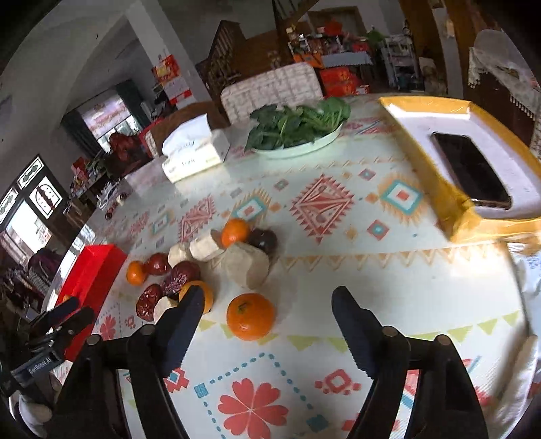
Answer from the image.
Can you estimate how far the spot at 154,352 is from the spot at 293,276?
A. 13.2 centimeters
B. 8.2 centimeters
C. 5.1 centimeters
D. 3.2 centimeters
A
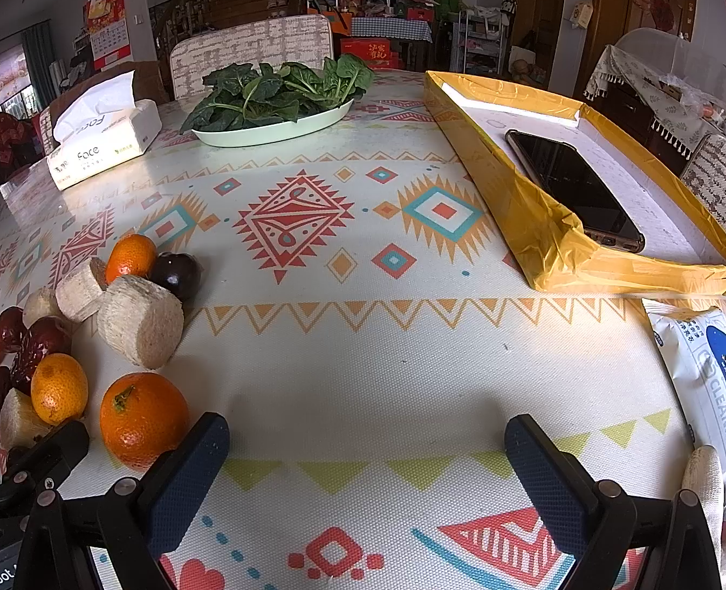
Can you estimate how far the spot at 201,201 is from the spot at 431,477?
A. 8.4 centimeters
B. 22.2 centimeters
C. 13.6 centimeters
B
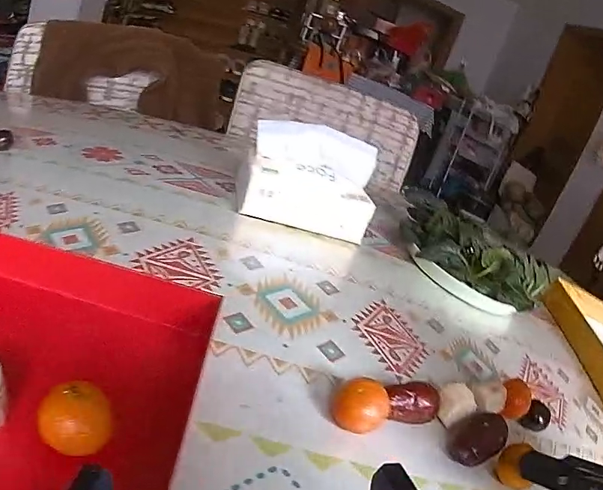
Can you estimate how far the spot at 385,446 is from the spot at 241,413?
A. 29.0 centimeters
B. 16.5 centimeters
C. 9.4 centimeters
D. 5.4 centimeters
C
